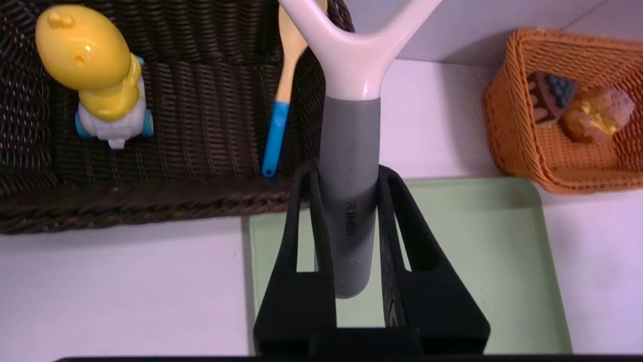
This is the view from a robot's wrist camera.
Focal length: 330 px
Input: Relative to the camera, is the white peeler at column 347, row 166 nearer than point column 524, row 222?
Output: yep
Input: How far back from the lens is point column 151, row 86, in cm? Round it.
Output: 33 centimeters
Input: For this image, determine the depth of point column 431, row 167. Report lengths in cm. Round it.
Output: 41 centimeters
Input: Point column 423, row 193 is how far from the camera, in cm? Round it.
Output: 40 centimeters
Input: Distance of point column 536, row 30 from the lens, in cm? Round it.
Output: 38 centimeters
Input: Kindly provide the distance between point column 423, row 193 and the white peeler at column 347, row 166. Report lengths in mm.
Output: 336 millimeters
